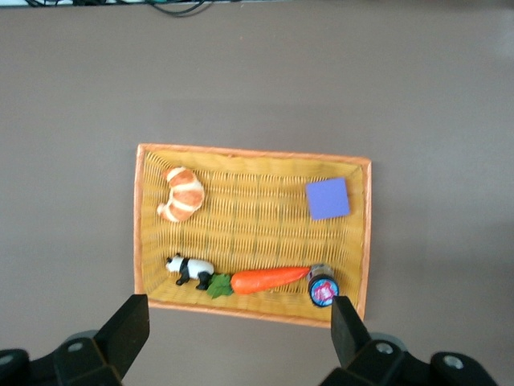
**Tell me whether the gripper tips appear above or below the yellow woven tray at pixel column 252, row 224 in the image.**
Below.

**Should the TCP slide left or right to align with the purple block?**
Right.

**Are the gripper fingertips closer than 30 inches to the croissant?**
Yes.

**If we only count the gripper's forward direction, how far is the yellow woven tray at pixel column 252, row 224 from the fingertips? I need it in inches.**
About 16.3 inches.

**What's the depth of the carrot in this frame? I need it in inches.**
About 21.8 inches.

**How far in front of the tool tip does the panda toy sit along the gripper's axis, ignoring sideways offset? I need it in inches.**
About 15.3 inches.

